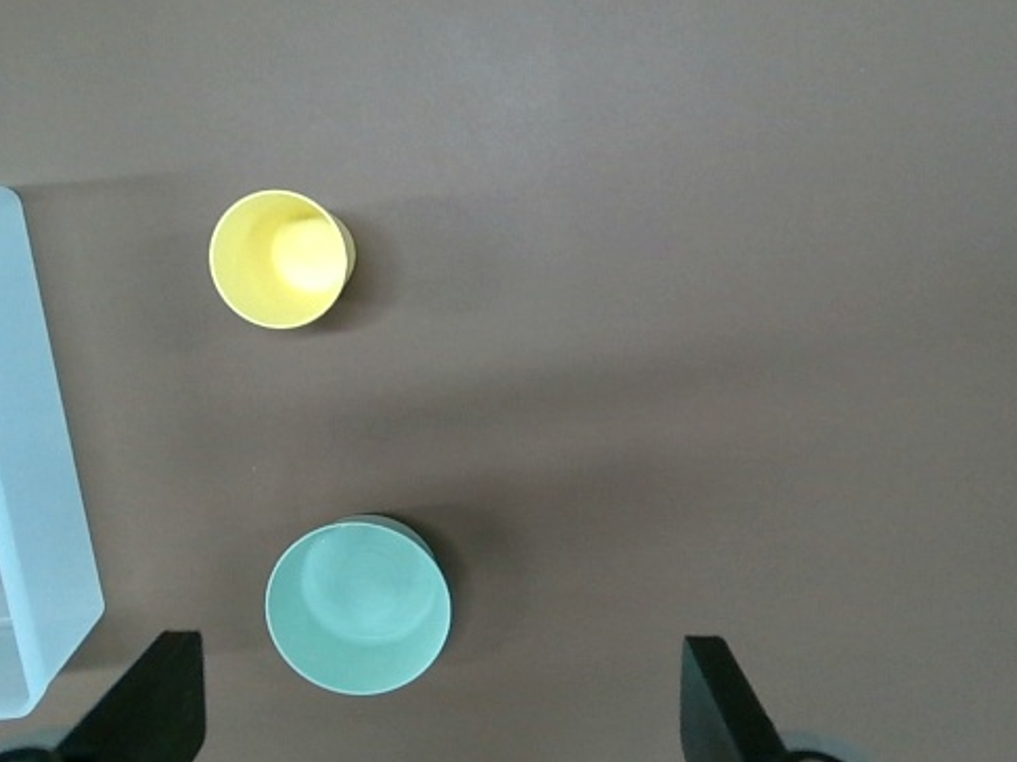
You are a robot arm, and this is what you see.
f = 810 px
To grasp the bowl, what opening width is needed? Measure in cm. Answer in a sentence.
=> In reality, the bowl is 11.6 cm wide.
